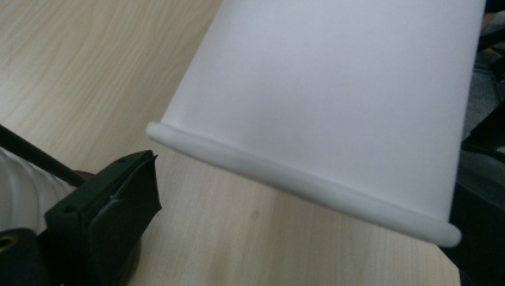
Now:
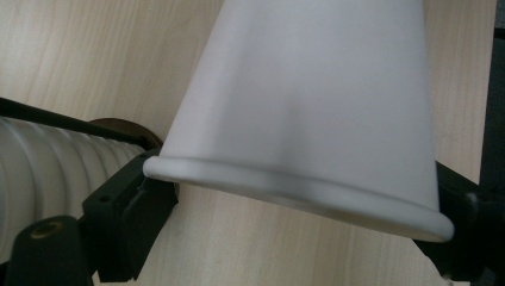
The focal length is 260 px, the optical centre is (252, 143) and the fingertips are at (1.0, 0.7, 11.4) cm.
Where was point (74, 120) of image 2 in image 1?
[43, 154]
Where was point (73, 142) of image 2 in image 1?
[34, 180]
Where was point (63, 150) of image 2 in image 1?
[20, 184]
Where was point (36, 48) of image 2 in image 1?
[15, 96]
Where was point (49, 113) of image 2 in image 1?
[19, 139]
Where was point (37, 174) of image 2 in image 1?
out of view
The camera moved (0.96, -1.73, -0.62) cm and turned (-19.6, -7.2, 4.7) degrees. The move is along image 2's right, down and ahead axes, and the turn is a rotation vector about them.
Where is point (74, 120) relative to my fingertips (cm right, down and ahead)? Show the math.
Same point in image 1: (43, 154)
Lens distortion: small
With the camera's turn undone = (43, 154) rotated by (19.6, 7.2, -4.7) degrees = (84, 81)
Shift in y = 81 − 120 = -39 px
Pixels from centre = 81 − 143 = -62 px
Depth = (focal length × move down − pixels from centre × move ahead) / shift = (260 × (-1.73) − (-62) × (-0.62)) / (-39) = (-449.8 − 38.44) / (-39) = -488.24 / (-39) = 12.5 cm
Right of the camera = (x − centre x) × depth / focal length = (74 − 252) × 12.5 / 260 = -8.6 cm
Down from the camera = (y − centre y) × depth / focal length = (120 − 143) × 12.5 / 260 = -1.1 cm
Offset = (right, down, depth) − fingertips = (-8.6, -1.1, 12.5) − (1.0, 0.7, 11.4) = (-9.6, -1.8, 1.1) cm
If I closed now, would that point be between the fingertips? no
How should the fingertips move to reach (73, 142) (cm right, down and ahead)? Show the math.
Same point in image 1: (34, 180)
Lens distortion: small
With the camera's turn undone = (34, 180) rotated by (19.6, 7.2, -4.7) degrees = (85, 106)
Shift in y = 106 − 142 = -36 px
Pixels from centre = 106 − 143 = -37 px
Depth = (focal length × move down − pixels from centre × move ahead) / shift = (260 × (-1.73) − (-37) × (-0.62)) / (-36) = (-449.8 − 22.94) / (-36) = -472.74 / (-36) = 13.1 cm
Right of the camera ≈ -9.2 cm
Down from the camera ≈ 0.0 cm
Offset = (right, down, depth) − fingertips = (-9.2, 0.0, 13.1) − (1.0, 0.7, 11.4) = (-10.2, -0.7, 1.7) cm
If I closed now, would that point be between the fingertips? no
